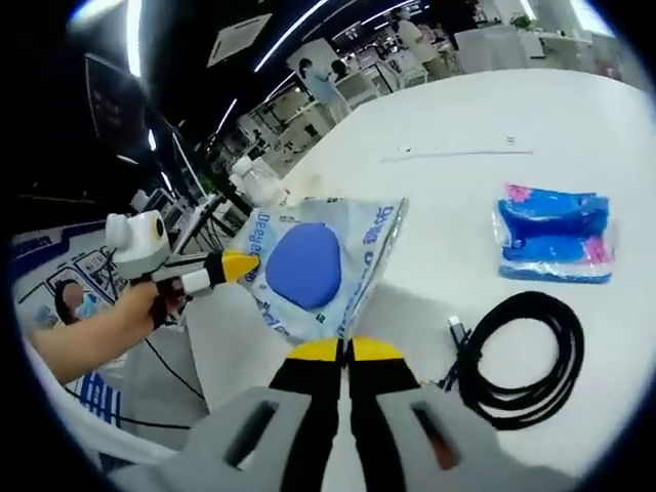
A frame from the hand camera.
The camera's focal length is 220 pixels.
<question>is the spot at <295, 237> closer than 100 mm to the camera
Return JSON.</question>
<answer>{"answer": false}</answer>
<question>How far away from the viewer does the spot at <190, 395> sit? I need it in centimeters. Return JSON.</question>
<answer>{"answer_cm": 26.3}</answer>
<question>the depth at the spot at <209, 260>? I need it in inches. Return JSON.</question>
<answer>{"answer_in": 8.3}</answer>
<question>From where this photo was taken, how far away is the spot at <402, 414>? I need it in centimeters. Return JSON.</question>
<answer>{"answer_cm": 4.3}</answer>
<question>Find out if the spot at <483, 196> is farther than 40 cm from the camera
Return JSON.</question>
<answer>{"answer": false}</answer>
